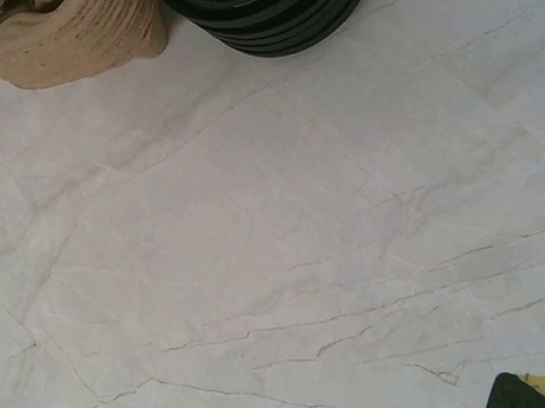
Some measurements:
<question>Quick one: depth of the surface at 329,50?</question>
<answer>The depth is 10.5 in.</answer>
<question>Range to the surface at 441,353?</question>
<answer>Close to 9.2 in.</answer>
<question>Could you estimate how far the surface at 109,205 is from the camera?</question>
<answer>11.8 in from the camera.</answer>
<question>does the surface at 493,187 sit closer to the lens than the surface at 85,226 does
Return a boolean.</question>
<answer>True</answer>
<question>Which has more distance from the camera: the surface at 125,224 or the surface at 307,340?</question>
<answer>Probably the surface at 125,224.</answer>
